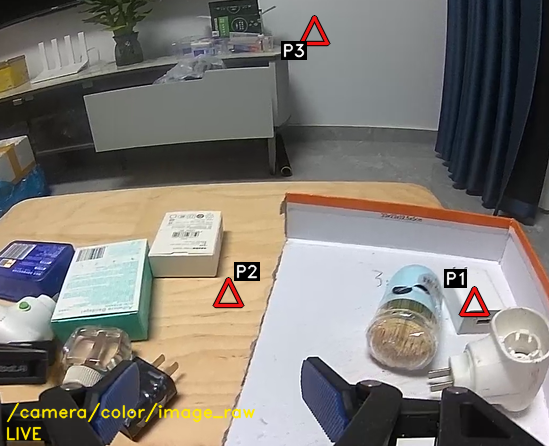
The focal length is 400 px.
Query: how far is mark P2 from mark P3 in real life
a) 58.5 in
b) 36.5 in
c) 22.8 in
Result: a)
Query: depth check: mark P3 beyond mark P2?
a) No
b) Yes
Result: b)
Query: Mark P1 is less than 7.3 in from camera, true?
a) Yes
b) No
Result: b)
